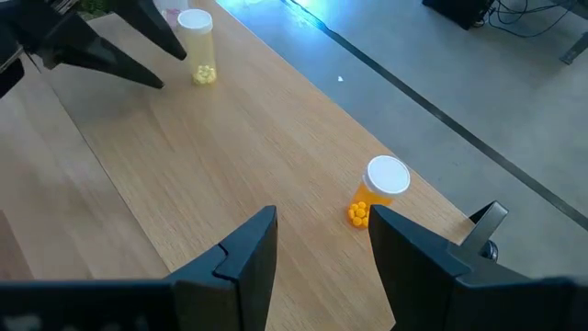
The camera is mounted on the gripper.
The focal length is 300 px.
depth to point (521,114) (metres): 1.76
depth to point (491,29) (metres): 2.22
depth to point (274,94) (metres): 0.28
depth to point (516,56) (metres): 2.08
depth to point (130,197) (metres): 0.21
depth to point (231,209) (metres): 0.22
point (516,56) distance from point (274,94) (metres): 2.47
